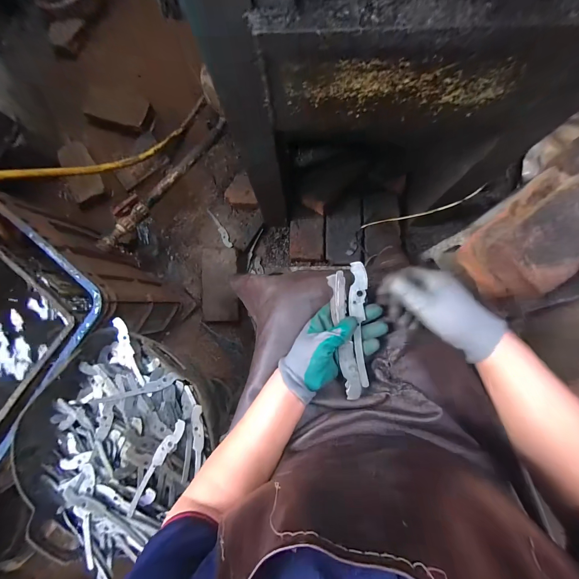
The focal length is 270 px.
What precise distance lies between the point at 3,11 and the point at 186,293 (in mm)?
1682

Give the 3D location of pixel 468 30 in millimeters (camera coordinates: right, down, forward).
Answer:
(193, -280, 291)

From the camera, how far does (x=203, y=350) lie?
0.901m

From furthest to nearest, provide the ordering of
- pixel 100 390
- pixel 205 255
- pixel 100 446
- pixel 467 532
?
pixel 205 255 → pixel 100 390 → pixel 100 446 → pixel 467 532

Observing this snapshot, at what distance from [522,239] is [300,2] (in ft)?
1.432

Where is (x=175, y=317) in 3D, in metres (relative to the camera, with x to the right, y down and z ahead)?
(-0.366, 0.089, 0.862)

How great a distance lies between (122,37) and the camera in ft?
4.920

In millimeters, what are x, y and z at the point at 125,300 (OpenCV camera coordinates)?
(-380, 25, 624)

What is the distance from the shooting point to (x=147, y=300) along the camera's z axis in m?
0.707

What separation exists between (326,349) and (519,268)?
0.332 m

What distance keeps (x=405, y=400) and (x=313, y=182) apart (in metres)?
0.750

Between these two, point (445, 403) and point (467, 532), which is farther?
point (445, 403)

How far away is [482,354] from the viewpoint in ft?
0.970

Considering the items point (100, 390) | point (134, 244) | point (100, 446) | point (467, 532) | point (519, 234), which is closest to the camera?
point (467, 532)

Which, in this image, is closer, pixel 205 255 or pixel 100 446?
pixel 100 446

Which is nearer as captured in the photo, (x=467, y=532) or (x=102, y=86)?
(x=467, y=532)

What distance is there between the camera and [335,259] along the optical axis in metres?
0.870

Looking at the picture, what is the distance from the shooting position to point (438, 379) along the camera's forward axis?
0.378m

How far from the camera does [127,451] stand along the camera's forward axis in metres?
0.507

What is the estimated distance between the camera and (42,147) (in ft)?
3.441

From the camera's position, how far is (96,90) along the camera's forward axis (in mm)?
1562

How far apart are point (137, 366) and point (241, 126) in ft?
1.674

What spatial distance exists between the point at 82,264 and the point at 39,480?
44.7 centimetres
